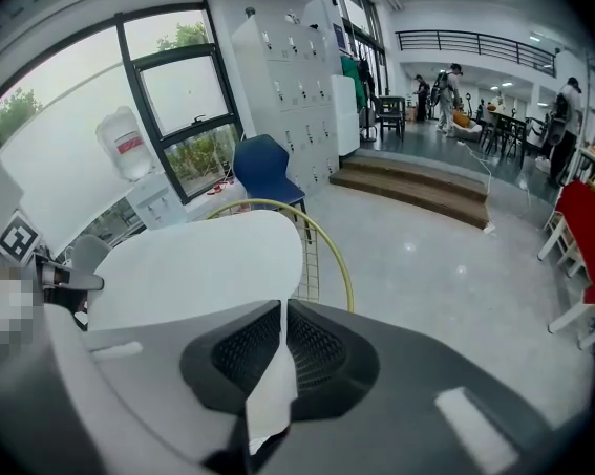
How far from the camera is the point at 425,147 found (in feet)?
5.978

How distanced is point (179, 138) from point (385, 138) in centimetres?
302.6

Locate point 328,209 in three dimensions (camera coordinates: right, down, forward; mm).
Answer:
(317, -282, 1564)

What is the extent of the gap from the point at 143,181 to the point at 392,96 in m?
3.845

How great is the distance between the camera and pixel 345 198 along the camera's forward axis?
1.657 meters

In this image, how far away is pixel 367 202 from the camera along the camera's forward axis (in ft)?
5.026

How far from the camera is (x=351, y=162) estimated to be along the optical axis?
6.325 ft

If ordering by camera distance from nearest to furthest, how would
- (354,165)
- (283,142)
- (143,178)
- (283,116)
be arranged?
(143,178), (283,116), (283,142), (354,165)

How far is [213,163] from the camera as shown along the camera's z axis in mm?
1544

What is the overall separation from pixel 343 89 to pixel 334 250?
2.133 meters

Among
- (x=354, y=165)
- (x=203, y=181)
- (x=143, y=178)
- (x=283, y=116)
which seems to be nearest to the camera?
(x=143, y=178)

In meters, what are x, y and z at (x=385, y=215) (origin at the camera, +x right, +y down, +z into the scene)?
(0.807, -0.192, 1.354)

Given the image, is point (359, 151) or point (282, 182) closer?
point (282, 182)

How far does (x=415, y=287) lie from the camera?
83.7 centimetres

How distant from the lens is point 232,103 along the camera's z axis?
1.291 m

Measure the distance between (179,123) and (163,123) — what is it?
0.164m

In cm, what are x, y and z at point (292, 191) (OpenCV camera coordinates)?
(-3.5, -32.7, 109.4)

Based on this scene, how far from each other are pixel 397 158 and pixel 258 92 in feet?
5.950

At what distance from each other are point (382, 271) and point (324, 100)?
1.728 metres

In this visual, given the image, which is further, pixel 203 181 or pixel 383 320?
pixel 203 181

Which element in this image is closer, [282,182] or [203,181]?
[282,182]

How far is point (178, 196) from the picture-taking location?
1360 millimetres

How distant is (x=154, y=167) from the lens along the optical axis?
0.783 metres
